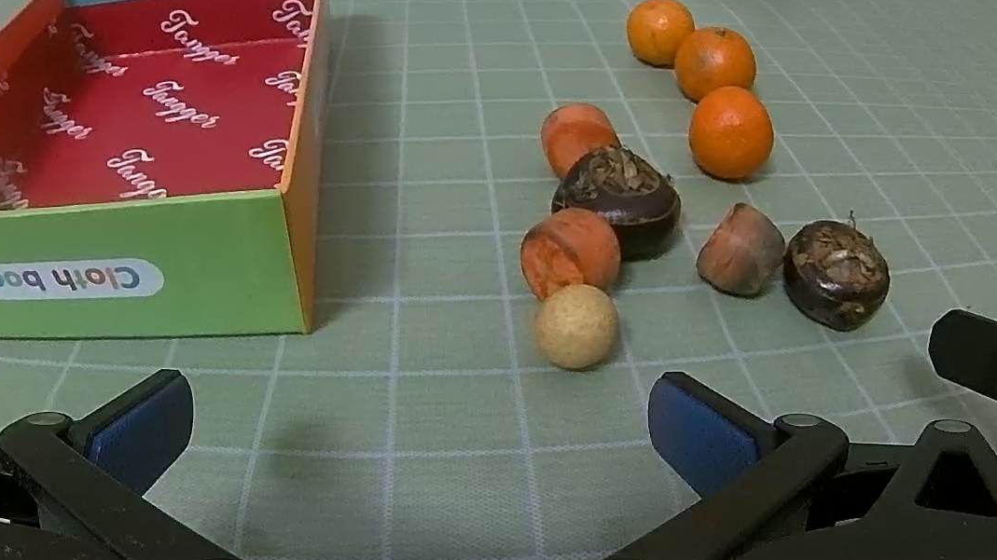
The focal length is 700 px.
**Relative to the empty red-lined cardboard box at (98, 257), is steering to the left a move toward or away from it?**
toward

**Splitting the image down the middle and listing items per half, on which half's list, right or left, does the empty red-lined cardboard box at (98, 257) not appear?**
right

